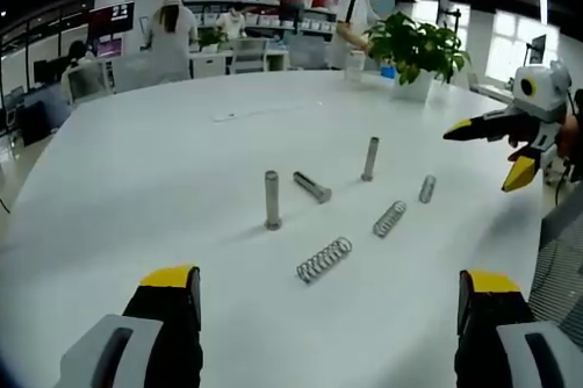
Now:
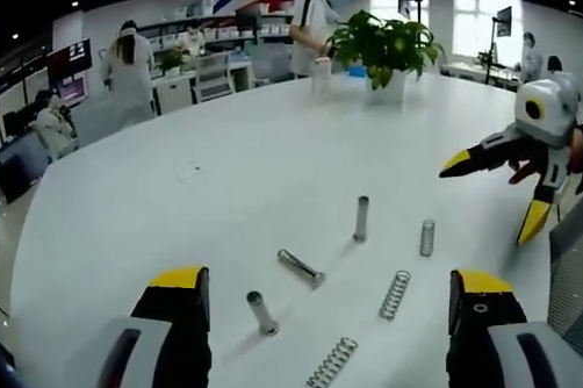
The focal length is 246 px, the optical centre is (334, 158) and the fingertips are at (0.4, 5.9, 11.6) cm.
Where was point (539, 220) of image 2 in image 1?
[523, 171]
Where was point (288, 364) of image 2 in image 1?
[283, 255]
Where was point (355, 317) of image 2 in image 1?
[352, 228]
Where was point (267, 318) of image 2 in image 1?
[275, 213]
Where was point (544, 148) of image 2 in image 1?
[536, 122]
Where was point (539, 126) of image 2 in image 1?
[533, 102]
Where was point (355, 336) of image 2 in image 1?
[349, 243]
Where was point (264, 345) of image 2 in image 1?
[266, 236]
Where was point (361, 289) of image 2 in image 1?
[361, 211]
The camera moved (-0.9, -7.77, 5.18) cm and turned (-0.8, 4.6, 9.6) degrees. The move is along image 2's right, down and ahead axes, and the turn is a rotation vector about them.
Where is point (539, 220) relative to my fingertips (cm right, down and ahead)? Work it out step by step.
Match in image 1: (523, 171)
Lens distortion: too large to triangulate
Depth by eye: about 16.0 cm
Right of the camera: about 18.6 cm
Down from the camera: about 5.6 cm
Offset = (right, down, depth) - fingertips = (18.6, 5.6, 16.0) - (0.4, 5.9, 11.6) = (18.2, -0.3, 4.4) cm
Would the fingertips close on that exact spot? no
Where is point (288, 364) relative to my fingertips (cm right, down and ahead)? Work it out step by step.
Match in image 1: (283, 255)
Lens distortion: too large to triangulate
Depth by eye: about 14.5 cm
Right of the camera: about -3.7 cm
Down from the camera: about 16.6 cm
Offset = (right, down, depth) - fingertips = (-3.7, 16.6, 14.5) - (0.4, 5.9, 11.6) = (-4.1, 10.7, 2.9) cm
Would the fingertips close on that exact spot? no
